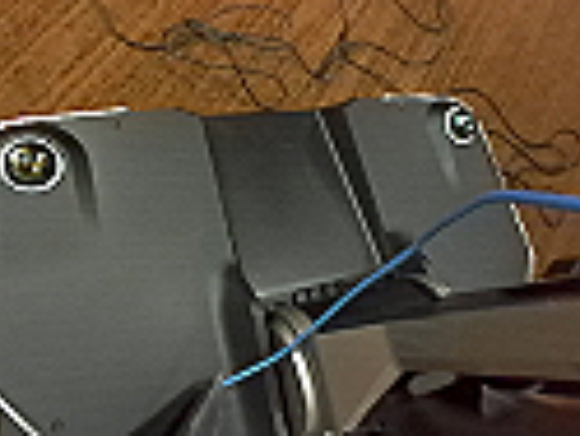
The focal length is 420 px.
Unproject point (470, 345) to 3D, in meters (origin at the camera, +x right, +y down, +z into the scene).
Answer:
(0.091, 0.064, 0.213)

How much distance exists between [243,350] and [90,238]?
0.584 ft

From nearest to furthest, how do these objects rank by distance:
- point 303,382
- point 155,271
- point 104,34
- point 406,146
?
point 303,382 → point 155,271 → point 406,146 → point 104,34

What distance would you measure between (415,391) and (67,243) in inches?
12.70

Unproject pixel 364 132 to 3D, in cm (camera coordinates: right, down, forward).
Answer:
(9.6, -11.2, 54.7)

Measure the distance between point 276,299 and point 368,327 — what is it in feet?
0.607

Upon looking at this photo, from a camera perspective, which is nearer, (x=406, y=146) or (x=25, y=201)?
(x=25, y=201)

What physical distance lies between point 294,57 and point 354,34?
0.468 ft

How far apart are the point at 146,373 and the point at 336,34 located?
731 mm

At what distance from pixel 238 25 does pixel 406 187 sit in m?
0.452

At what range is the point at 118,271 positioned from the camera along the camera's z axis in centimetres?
39.4

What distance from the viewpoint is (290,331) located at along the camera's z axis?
0.352 m

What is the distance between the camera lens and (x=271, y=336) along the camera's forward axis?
36.6 centimetres

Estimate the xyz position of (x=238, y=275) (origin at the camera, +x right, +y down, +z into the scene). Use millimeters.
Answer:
(-51, 58, 419)

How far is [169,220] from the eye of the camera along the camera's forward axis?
0.422 meters

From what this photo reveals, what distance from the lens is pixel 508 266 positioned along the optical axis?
1.884 feet

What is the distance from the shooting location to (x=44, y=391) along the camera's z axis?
35.1cm

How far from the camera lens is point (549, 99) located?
102.9 centimetres

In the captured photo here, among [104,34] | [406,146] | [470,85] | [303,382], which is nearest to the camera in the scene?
[303,382]

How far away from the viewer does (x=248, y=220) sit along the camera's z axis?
0.483m

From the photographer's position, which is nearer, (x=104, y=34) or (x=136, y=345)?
(x=136, y=345)

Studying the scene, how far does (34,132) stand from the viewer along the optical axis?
38.9 cm
